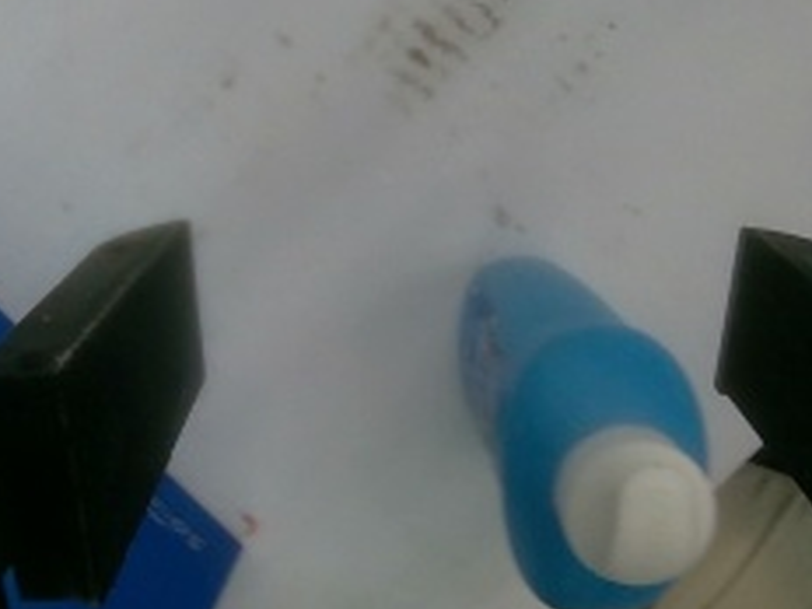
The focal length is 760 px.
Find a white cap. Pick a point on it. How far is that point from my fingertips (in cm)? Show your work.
Where the fingertips would meet: at (450, 295), depth ≈ 11.4 cm
White cap: at (635, 495), depth ≈ 15.5 cm
Ahead = object depth − fingertip depth = 15.5 − 11.4 = 4.1 cm
Right of the fingertips ≈ 4.1 cm
Down from the fingertips ≈ 4.4 cm
Straight-line distance = √(ahead² + right² + down²) = √(4.1² + 4.1² + 4.4²) = 7.3 cm
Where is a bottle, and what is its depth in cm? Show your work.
Position in the image: (582, 404)
Edges: (496, 457), (694, 397)
Size in the image = √((694 − 496)² + (457 − 397)²) = 207 px
Real size ≈ 5.1 cm
Distance = focal length × real size / size in the image = 760 × 5.1 / 207 = 18.7 cm
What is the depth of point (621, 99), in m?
0.34
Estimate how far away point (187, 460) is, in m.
0.36
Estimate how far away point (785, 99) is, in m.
0.34
